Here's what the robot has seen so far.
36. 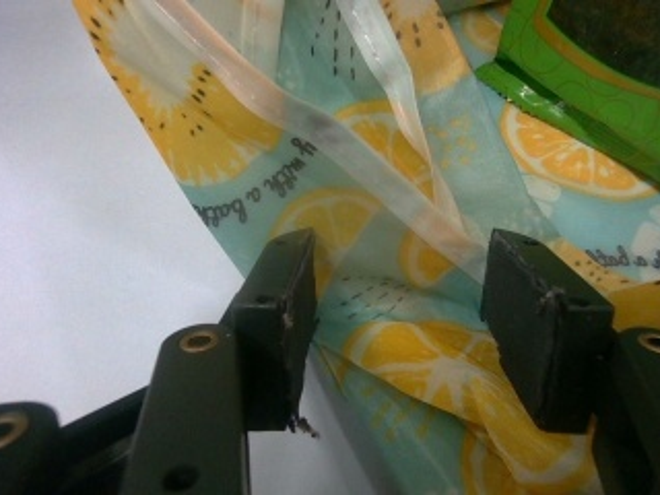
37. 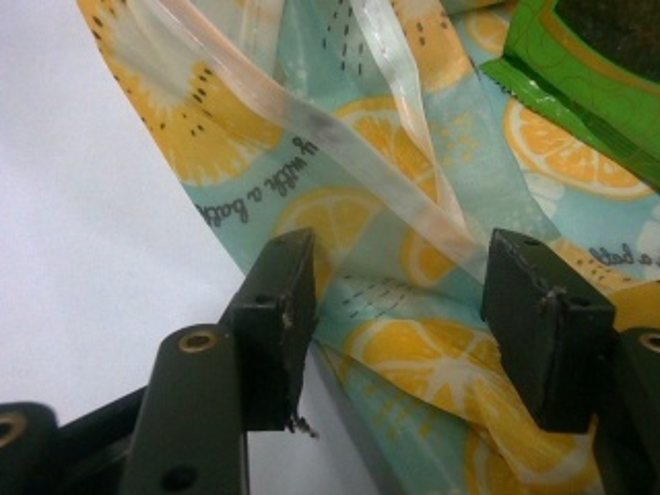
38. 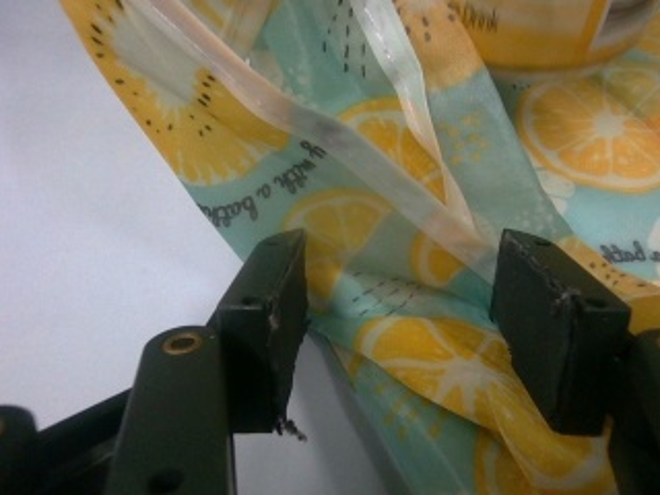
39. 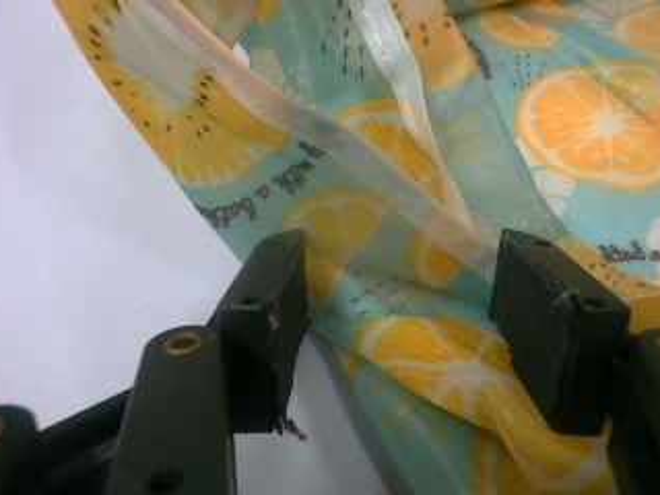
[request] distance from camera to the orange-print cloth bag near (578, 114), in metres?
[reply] about 0.134 m
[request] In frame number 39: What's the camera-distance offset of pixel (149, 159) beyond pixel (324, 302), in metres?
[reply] about 0.050 m
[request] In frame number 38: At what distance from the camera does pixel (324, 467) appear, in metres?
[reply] about 0.096 m
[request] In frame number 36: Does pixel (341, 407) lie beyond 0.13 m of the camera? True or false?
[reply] false
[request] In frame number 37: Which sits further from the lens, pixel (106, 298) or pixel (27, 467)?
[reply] pixel (106, 298)
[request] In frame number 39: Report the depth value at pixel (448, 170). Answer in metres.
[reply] about 0.114 m
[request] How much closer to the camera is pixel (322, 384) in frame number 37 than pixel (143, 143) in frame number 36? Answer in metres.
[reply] 0.055 m
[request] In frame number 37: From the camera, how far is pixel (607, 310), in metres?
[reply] about 0.062 m
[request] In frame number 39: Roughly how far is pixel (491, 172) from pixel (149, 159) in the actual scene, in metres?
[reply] about 0.104 m
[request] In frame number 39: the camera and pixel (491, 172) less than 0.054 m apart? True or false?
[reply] false
